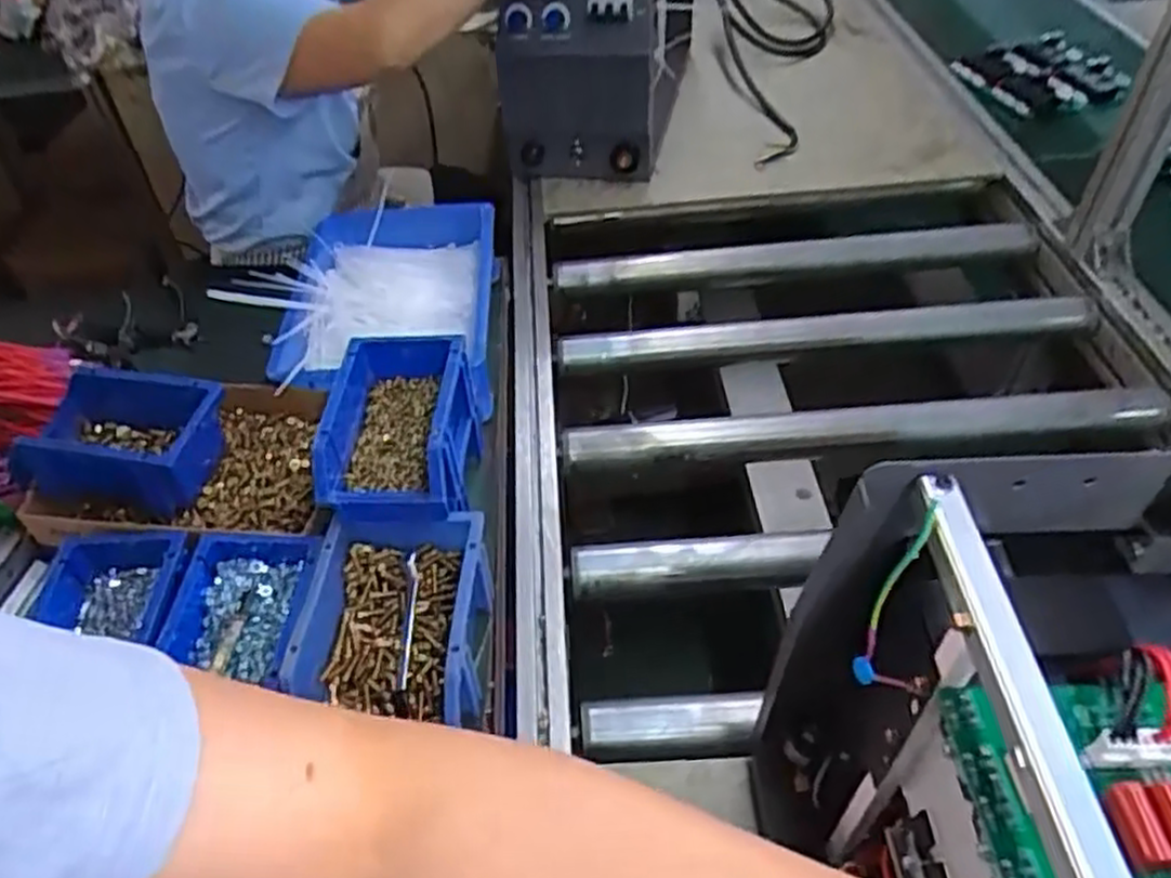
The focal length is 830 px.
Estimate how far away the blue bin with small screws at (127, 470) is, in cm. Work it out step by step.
Opposite edges: (13, 445), (223, 445)
Physical span ≈ 18.4 cm
Apparent span = 223 − 13 = 210 px
Distance = focal length × physical span / apparent span = 830 × 18.4 / 210 = 72.7 cm
